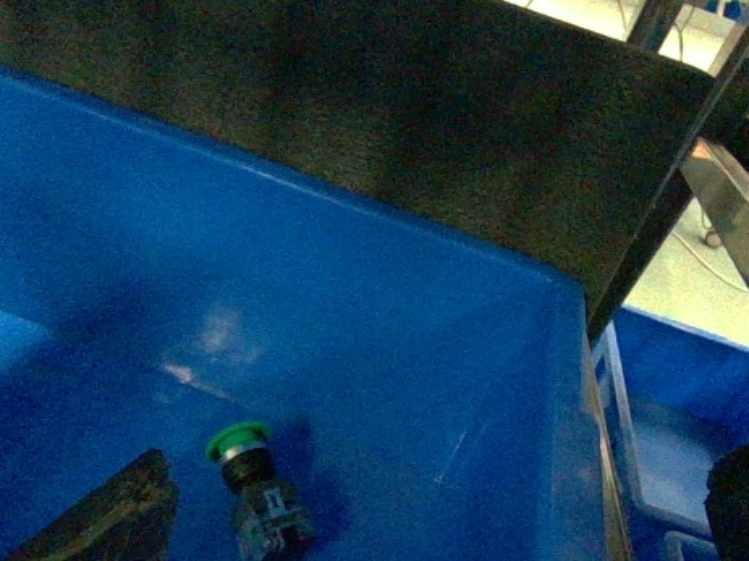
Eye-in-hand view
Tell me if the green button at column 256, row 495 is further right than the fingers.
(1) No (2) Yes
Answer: 1
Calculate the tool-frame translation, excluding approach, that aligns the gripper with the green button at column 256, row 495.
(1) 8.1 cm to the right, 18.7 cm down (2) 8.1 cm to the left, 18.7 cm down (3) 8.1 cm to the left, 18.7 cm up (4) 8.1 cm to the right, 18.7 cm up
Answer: 2
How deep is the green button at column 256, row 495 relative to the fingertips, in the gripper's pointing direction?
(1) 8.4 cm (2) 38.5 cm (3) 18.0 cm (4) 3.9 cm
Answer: 3
